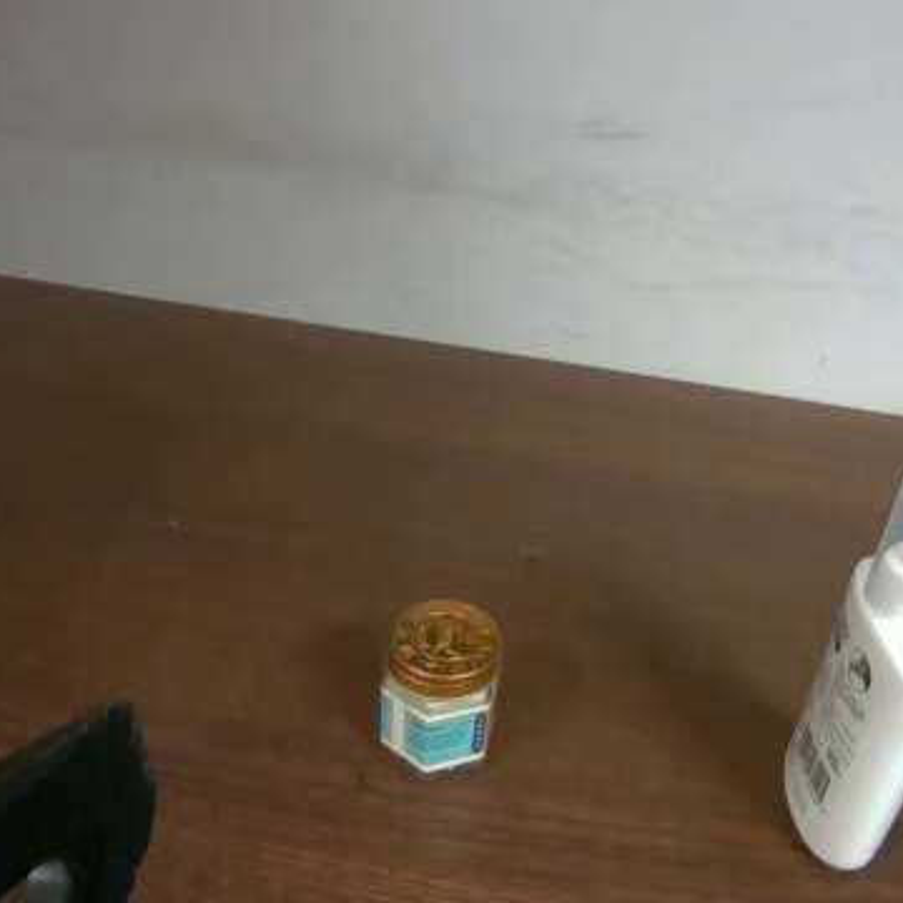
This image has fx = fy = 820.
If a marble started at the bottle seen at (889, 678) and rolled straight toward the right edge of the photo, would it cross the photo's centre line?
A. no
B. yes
A
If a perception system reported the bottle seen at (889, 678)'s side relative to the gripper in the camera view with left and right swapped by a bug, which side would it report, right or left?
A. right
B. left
B
